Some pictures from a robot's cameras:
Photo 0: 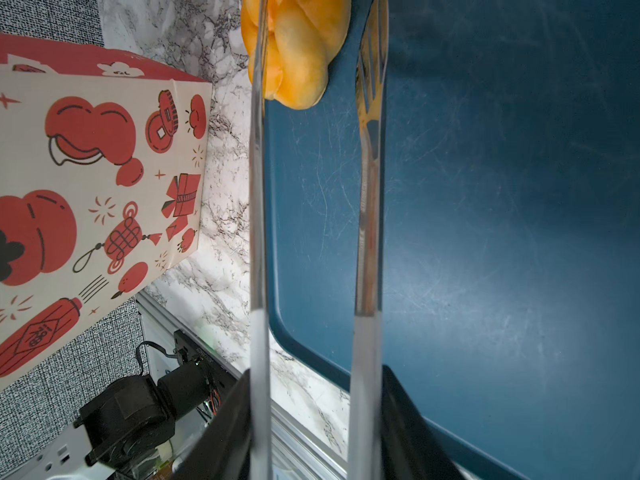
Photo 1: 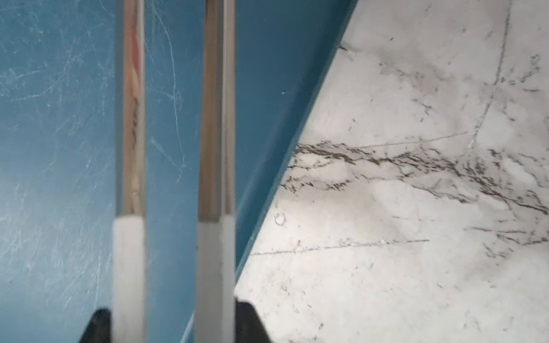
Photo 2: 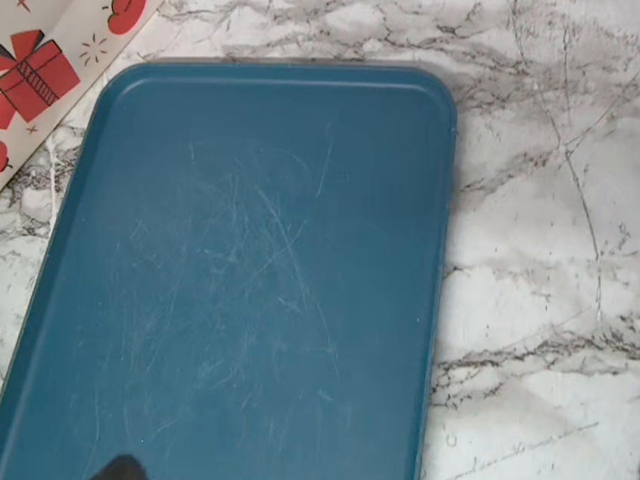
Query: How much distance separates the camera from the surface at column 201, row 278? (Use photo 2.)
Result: It's 0.34 m away.
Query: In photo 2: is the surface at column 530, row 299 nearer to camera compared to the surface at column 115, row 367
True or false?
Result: True.
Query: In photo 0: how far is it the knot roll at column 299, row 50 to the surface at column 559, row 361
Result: Roughly 0.22 m.
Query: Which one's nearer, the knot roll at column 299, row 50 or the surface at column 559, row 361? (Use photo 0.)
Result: I'd say the surface at column 559, row 361.
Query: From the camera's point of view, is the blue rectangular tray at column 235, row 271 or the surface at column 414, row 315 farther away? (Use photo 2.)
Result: I think the blue rectangular tray at column 235, row 271.
